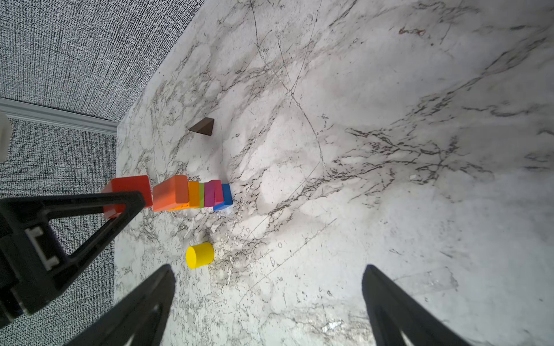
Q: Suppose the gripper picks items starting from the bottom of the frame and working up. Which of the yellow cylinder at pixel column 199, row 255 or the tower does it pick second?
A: The tower
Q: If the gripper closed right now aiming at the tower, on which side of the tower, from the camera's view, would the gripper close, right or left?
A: Right
